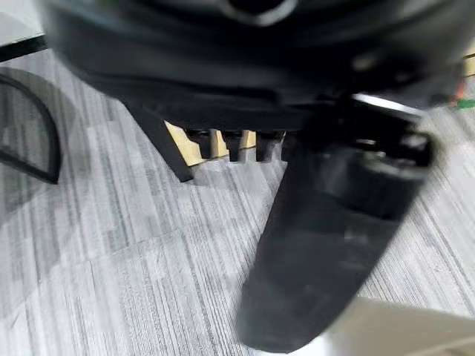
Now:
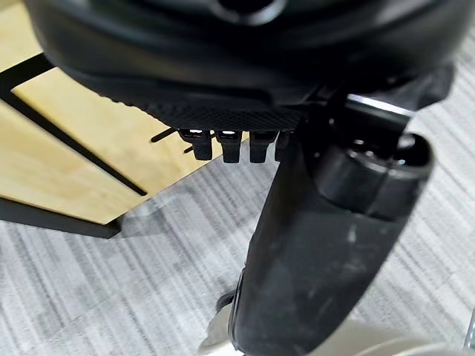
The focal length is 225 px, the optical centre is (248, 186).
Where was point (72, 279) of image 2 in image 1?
[144, 209]
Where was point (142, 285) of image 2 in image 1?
[201, 229]
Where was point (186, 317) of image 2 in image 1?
[233, 268]
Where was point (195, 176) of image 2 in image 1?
hidden
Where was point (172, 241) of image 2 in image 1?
[234, 199]
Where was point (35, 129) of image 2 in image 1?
hidden
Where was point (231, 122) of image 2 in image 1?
on the gripper
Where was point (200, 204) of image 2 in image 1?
[266, 173]
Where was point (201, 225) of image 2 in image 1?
[263, 191]
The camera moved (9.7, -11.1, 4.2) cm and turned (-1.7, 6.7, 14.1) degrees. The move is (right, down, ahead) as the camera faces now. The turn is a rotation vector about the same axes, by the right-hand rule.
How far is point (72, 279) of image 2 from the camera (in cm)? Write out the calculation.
Match in image 1: (144, 209)
Lens distortion: small
Without the rotation = (144, 209) rotated by (1.7, -6.7, -14.1) degrees = (120, 233)
Disparity in x = 120 - 72 = 48 px
Pixels from centre = 120 - 248 = -128 px
Depth = (focal length × move right - pixels from centre × move ahead) / disparity = (225 × 9.7 - (-128) × 4.2) / 48 = (2182.5 - (-537.6)) / 48 = 2720.1 / 48 = 56.7 cm
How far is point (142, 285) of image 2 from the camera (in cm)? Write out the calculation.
Match in image 1: (201, 229)
Lens distortion: small
Without the rotation = (201, 229) rotated by (1.7, -6.7, -14.1) degrees = (185, 237)
Disparity in y = 237 - 285 = -48 px
Pixels from centre = 237 - 186 = 51 px
Depth = (focal length × move down - pixels from centre × move ahead) / disparity = (225 × (-11.1) - 51 × 4.2) / (-48) = (-2497.5 - 214.2) / (-48) = -2711.7 / (-48) = 56.5 cm
